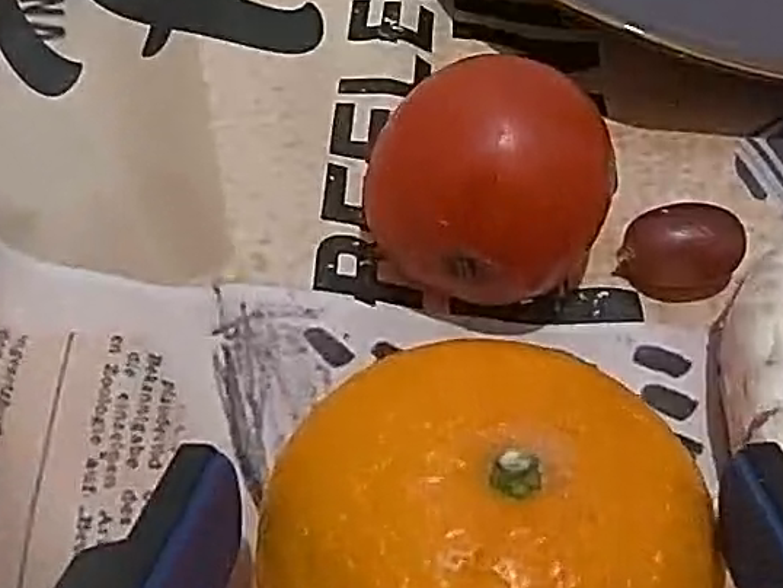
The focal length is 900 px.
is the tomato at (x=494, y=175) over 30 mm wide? Yes.
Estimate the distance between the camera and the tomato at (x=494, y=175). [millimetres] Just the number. 162
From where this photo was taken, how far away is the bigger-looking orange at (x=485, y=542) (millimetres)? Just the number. 101
